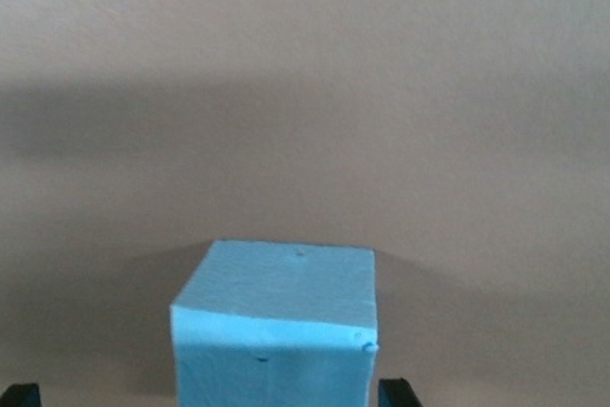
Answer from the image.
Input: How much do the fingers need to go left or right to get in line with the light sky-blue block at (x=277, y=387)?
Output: right: 0.019 metres
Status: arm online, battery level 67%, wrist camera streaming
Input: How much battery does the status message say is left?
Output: 67%
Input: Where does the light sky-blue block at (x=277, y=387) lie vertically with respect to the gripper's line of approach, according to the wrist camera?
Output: up: 0.005 metres
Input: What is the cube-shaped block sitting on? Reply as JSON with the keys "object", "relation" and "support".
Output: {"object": "block", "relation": "on", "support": "plain flat surface"}
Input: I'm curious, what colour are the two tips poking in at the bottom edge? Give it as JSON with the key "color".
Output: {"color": "black"}
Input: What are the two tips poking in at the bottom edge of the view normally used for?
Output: gripping and picking up objects
